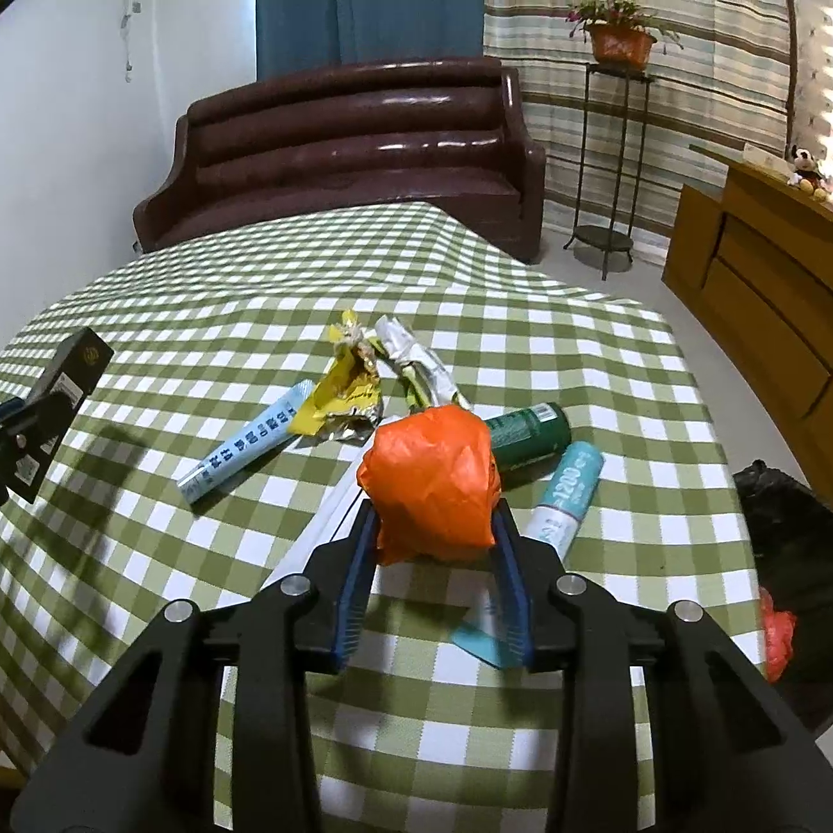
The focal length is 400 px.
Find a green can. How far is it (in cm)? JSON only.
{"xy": [529, 435], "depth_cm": 14.8}
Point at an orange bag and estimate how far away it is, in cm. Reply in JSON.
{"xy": [429, 475], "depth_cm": 8.9}
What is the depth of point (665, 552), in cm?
12.9
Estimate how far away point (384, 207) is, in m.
0.479
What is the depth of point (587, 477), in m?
0.139
